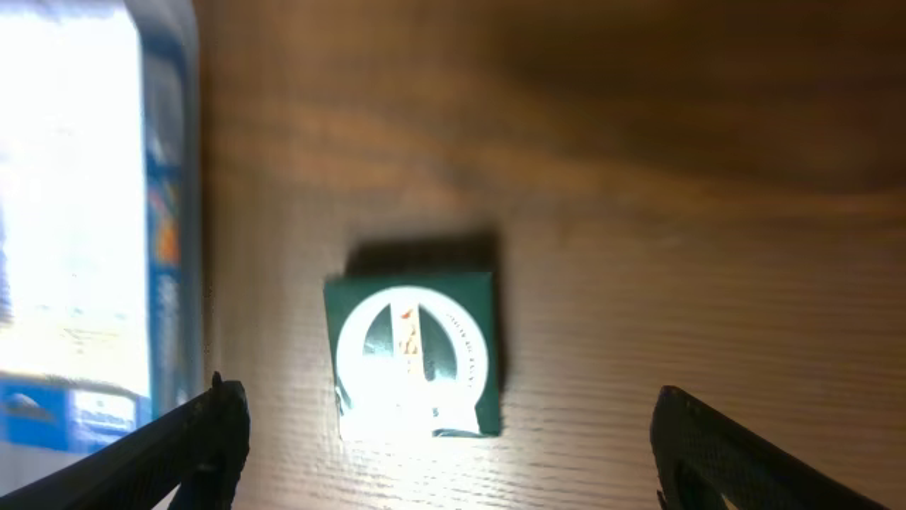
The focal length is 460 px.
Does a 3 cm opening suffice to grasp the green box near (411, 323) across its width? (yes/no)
no
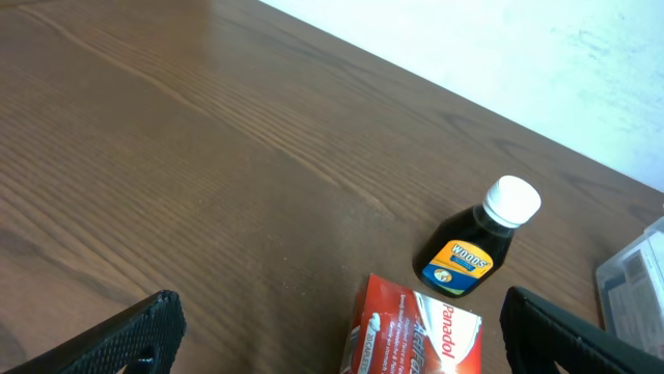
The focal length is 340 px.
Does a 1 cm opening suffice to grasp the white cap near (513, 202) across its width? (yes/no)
no
